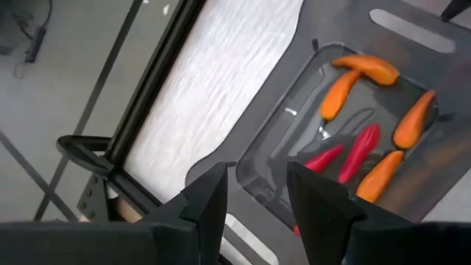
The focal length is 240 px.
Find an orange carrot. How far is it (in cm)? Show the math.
Location: (409, 129)
Endpoints: (400, 147), (429, 91)
Size in the image = √((429 − 400)² + (147 − 91)²) = 63 px
Actual size ≈ 5.5 cm
Distance = focal length × actual size ÷ size in the image = 240 × 5.5 ÷ 63 = 21.0 cm
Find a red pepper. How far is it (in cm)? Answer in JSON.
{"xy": [366, 140], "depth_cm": 21.0}
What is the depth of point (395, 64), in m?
0.21
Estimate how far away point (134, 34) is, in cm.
145.3
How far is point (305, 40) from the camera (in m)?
0.24
